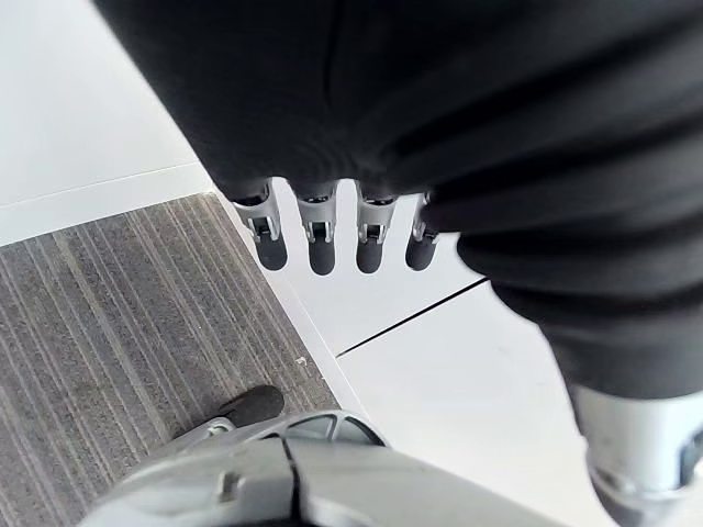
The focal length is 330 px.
### Please tell me the depth of the surface at <291, 35> as seen from the camera. Give it in centimeters. A rough figure will do.
5cm

### Tell me the distance from the viewpoint to the surface at <414, 253>. Give it in centimeters. A rough figure will do.
17cm

### Guess how far the surface at <100, 472> is from the lens. Give it in centimeters. A rough figure will do.
49cm

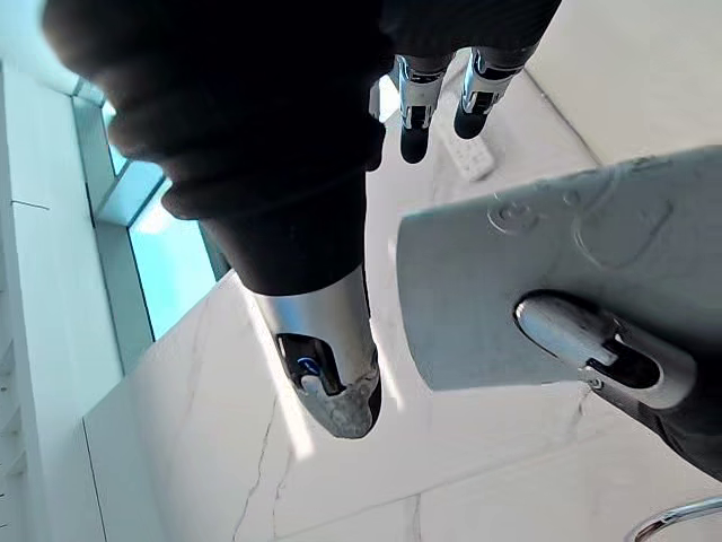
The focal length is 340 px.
### Please tell me the depth of the surface at <432, 438> as seen from the camera. Give it in centimeters. A rough figure will do.
75cm

### Tell me the distance from the viewpoint to the surface at <416, 399>. Give it in centimeters. A rough figure will do.
77cm

### Guess how far the surface at <210, 383> is from the lens. Give it in centimeters. A rough figure will do.
115cm

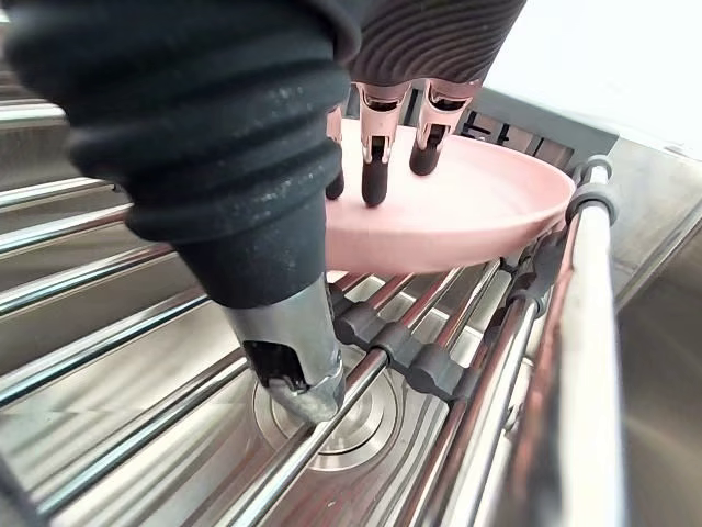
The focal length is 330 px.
### Please tell me the depth of the surface at <180, 412> as seen from the camera. Give it in centimeters. A rough figure will do.
8cm

### Tell me the distance from the viewpoint to the surface at <422, 49>. Give it in centimeters. A rough figure will do.
9cm

### Guess how far the surface at <196, 227> is from the lens. Give it in centimeters. A rough figure will do.
5cm

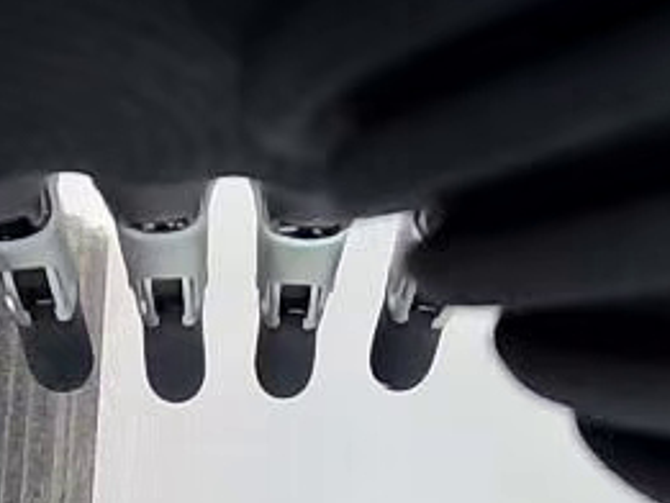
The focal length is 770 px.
### Please tell me the depth of the surface at <383, 450> as seen from the camera. Give it in centimeters. A rough figure will do.
30cm

### Tell me the distance from the viewpoint to the surface at <168, 417>. Give it in centimeters. A rough figure will do.
49cm

### Guess how far the surface at <566, 291> is from the lens. Give it in centimeters. A rough figure will do.
7cm

